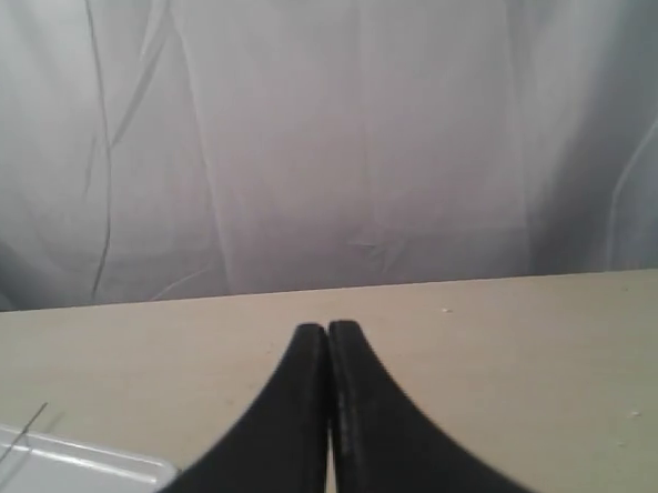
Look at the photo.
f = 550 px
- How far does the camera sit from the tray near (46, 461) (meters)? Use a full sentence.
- The distance between the lens and the tray near (46, 461) is 0.480 m.
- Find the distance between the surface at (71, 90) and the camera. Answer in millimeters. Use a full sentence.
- The range from the camera to the surface at (71, 90) is 803 mm.
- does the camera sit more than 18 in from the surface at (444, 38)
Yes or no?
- Yes.
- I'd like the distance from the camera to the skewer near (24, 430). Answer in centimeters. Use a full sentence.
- The skewer near (24, 430) appears at a camera distance of 52.7 cm.
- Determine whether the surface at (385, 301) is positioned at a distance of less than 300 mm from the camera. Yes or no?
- No.
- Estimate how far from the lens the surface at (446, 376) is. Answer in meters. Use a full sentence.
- The range from the camera to the surface at (446, 376) is 0.527 m.
